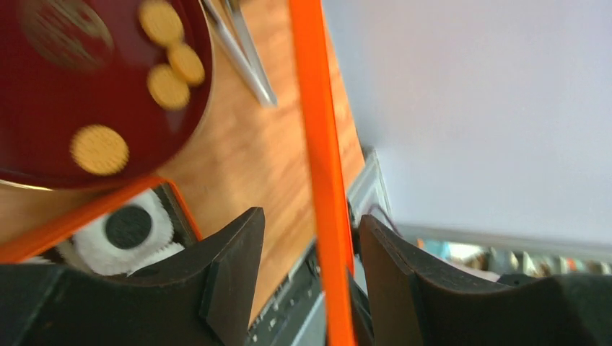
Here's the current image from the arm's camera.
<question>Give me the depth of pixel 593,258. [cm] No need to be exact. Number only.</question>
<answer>73</answer>
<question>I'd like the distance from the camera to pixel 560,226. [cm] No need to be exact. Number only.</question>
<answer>77</answer>
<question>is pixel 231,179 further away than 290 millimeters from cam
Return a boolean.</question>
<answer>True</answer>
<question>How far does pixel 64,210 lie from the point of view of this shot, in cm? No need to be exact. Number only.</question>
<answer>30</answer>
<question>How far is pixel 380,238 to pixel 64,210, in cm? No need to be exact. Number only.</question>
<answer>33</answer>
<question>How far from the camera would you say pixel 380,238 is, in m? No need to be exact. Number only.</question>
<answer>0.10</answer>
